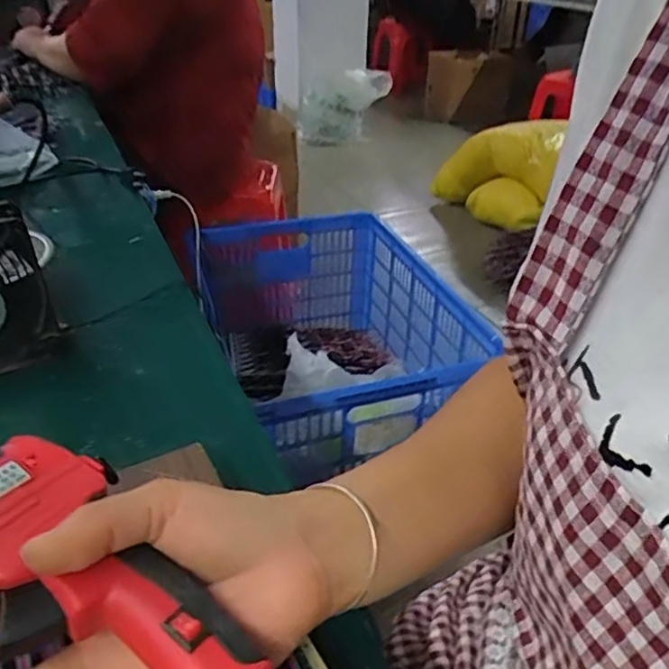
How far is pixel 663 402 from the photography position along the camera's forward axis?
197 mm

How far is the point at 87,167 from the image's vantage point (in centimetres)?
80.7

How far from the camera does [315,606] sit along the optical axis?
25.7 cm

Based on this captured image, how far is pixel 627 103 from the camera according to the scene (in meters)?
0.23

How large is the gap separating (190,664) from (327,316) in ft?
4.58

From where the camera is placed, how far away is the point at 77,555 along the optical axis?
0.728 ft

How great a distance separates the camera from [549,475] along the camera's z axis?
0.753 ft

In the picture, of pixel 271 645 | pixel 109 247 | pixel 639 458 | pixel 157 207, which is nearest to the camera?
pixel 639 458

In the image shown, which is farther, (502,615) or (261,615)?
(502,615)

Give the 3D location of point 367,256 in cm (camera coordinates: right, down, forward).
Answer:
(8.0, -19.0, 151.5)

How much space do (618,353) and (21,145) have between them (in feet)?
2.77

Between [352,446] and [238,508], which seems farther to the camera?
[352,446]

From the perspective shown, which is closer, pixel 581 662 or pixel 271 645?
pixel 581 662

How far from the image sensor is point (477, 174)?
2216mm

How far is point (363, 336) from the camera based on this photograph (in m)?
1.56

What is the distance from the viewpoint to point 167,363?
0.49 meters

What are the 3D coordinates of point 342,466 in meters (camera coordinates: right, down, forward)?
(0.012, 0.215, 1.013)

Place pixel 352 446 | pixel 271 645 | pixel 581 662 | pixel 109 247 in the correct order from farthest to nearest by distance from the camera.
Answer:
1. pixel 352 446
2. pixel 109 247
3. pixel 271 645
4. pixel 581 662

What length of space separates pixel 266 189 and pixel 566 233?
1436 mm

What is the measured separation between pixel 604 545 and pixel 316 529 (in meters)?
0.12

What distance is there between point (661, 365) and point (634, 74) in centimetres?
11.0

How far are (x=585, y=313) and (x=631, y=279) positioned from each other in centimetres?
2.0

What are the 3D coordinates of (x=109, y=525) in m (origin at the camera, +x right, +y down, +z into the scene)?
(-0.084, 0.071, 0.232)
